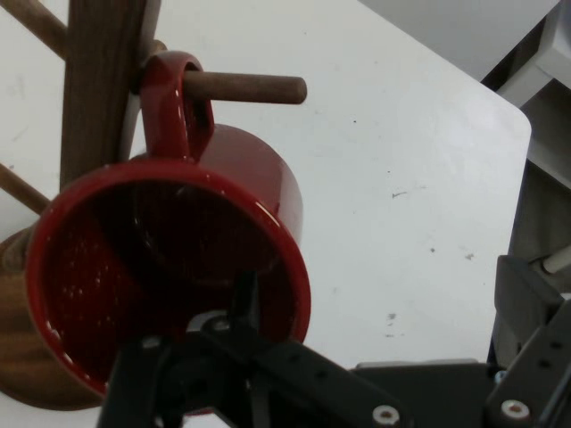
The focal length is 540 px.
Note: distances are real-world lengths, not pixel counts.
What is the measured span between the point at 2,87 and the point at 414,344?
1.473 ft

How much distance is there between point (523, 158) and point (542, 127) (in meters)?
0.90

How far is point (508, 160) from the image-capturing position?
0.73 meters

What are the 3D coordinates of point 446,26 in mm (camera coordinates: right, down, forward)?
(344, -402, 1167)

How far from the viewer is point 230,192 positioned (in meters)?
0.17

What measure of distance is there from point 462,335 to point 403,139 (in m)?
0.25

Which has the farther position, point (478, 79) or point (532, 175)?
point (532, 175)

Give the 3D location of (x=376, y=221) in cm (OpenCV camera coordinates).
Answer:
(9.8, 0.9, 58.5)

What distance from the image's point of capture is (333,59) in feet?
2.27

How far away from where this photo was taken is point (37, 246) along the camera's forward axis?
171 mm

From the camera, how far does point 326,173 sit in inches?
23.26

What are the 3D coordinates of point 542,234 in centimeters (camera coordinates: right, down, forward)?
(76.9, 6.5, 163.1)

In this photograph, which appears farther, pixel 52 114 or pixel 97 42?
pixel 52 114

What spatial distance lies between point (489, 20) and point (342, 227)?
0.80 m

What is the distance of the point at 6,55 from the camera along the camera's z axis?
50.3cm

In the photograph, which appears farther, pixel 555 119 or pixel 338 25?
pixel 555 119

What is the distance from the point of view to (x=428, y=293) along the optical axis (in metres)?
0.56

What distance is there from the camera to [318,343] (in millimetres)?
486

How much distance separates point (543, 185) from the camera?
174.9 centimetres

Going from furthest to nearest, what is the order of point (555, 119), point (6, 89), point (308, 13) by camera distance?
point (555, 119) → point (308, 13) → point (6, 89)

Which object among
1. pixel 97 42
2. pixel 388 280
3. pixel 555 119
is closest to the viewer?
pixel 97 42

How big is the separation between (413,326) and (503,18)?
850mm

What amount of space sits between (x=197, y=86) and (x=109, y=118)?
4.9cm
